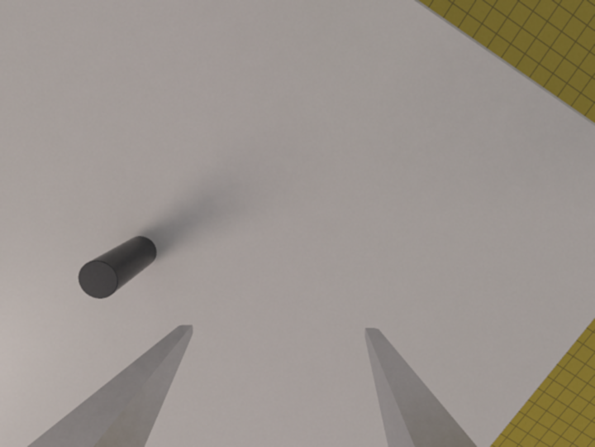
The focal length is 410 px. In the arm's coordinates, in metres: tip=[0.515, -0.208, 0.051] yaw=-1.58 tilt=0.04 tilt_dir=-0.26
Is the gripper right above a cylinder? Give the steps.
Cylinder: at (116, 266)
Where the gripper would land: (287, 261)
Gap right in the picture ≈ -0.082 m
Gap up in the picture ≈ 0.011 m
Picture right, in the arm's axes = (cos(yaw), sin(yaw)) = (cos(-1.58), sin(-1.58)) = (-0.009, -1.000)
Picture up, in the arm's axes = (-sin(yaw), cos(yaw)) = (1.000, -0.009)
Move = gap right · picture right + gap up · picture up = -0.082 · (-0.009, -1.000) + 0.011 · (1.000, -0.009) = (0.012, 0.082) m
Goal = tip + move = (0.515, -0.208) + (0.012, 0.082) = (0.527, -0.126) m
Length of the move = √(0.012² + 0.082²) = 0.083 m
Lined up (within 0.02 m)? 0.083 ≥ 0.02, so no
